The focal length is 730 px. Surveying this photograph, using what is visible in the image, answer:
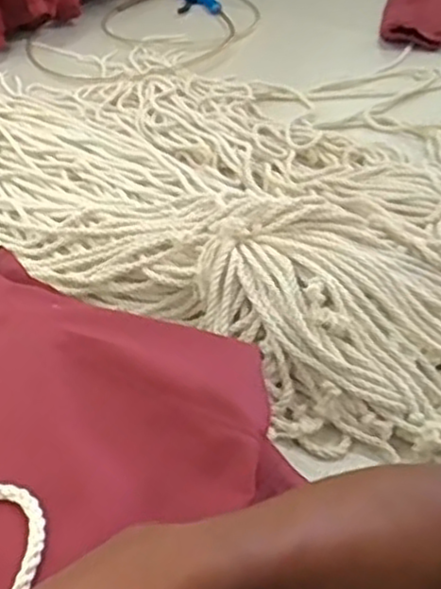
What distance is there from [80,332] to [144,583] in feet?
0.757

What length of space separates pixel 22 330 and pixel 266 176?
49.2 centimetres

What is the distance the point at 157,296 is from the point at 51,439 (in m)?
0.315

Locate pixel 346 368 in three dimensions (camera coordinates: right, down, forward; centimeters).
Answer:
(9.9, 5.9, 60.6)

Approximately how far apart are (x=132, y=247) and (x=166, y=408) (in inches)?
12.79

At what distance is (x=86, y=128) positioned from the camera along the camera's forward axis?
978 millimetres

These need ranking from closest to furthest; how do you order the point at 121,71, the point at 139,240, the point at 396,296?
1. the point at 396,296
2. the point at 139,240
3. the point at 121,71

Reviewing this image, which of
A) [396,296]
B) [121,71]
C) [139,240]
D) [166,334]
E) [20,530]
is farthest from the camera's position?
[121,71]

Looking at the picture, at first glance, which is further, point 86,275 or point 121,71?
point 121,71

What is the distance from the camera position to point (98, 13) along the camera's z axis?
56.33 inches

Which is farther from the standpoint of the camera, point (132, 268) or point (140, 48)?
point (140, 48)

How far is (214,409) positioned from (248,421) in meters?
0.021

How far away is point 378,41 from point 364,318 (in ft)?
2.787

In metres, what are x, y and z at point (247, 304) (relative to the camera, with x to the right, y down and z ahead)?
(0.022, 0.009, 0.643)

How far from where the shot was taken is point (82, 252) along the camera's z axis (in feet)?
2.471

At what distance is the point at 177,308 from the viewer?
2.336ft

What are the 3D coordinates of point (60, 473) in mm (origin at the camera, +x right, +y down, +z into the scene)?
(-89, 98, 395)

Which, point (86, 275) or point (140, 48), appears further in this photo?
point (140, 48)

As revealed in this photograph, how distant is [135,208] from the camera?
0.790m

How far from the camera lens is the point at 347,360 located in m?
0.610

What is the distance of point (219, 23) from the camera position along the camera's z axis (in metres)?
1.395

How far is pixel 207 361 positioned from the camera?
1.536 feet

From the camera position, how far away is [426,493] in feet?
1.232
